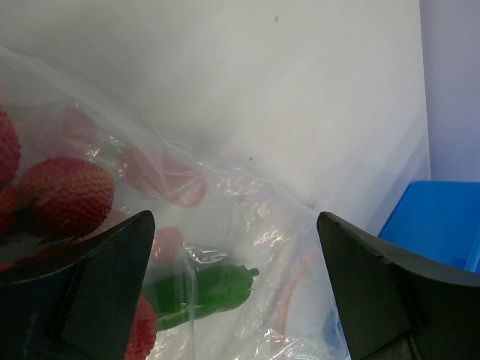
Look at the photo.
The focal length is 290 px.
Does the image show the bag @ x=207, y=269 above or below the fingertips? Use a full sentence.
In the image, the bag @ x=207, y=269 is below the fingertips.

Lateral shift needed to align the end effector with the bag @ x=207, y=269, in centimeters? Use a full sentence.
With respect to the gripper tips, the lateral displacement of the bag @ x=207, y=269 is 2.2 centimeters left.

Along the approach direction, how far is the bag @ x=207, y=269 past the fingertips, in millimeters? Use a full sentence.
In the pointing direction, the distance still to close between the jaws and the bag @ x=207, y=269 is 6 millimeters.

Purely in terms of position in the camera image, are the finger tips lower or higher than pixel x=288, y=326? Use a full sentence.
In the camera image, the finger tips appear higher than pixel x=288, y=326.

